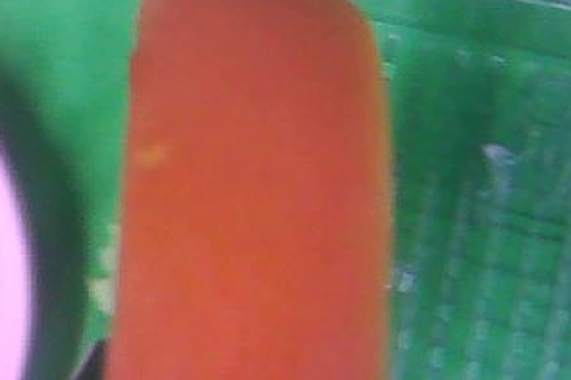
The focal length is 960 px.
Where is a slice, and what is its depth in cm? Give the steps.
Location: (245, 359)
Opposite edges: (118, 295), (384, 312)
Apparent size = √((384 - 118)² + (312 - 295)²) = 267 px
Actual size ≈ 1.9 cm
Distance from the camera = focal length · actual size / apparent size = 960 · 1.9 / 267 = 6.8 cm
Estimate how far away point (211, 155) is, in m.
0.07
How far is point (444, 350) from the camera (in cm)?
29.9
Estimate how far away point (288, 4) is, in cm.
7.7
